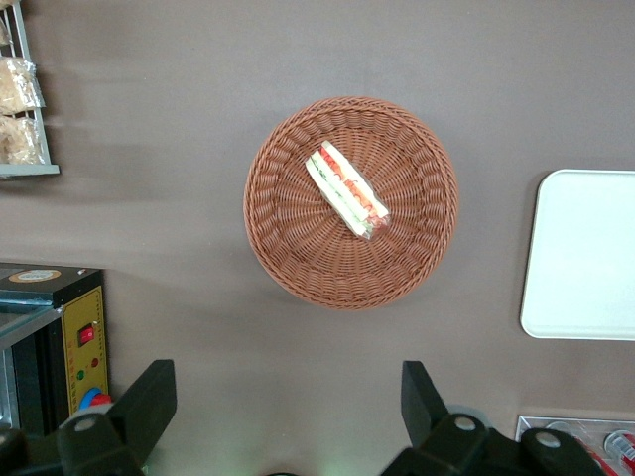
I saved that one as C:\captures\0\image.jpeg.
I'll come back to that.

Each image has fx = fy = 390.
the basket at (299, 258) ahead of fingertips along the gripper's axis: 41.9 cm
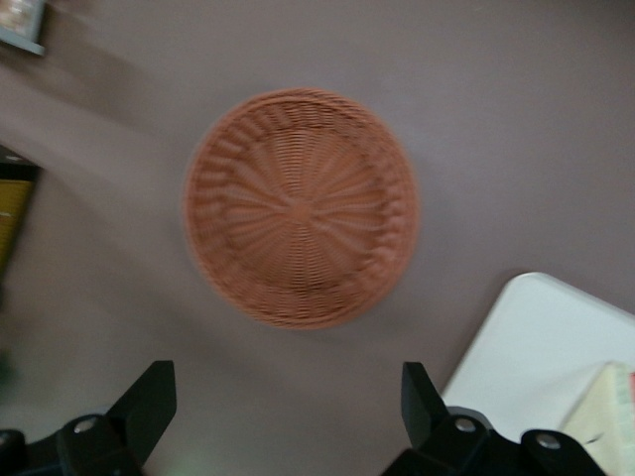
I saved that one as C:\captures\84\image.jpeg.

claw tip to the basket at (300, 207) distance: 36.0 cm
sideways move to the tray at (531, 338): right 28.9 cm
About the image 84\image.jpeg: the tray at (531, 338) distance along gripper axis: 31.6 cm
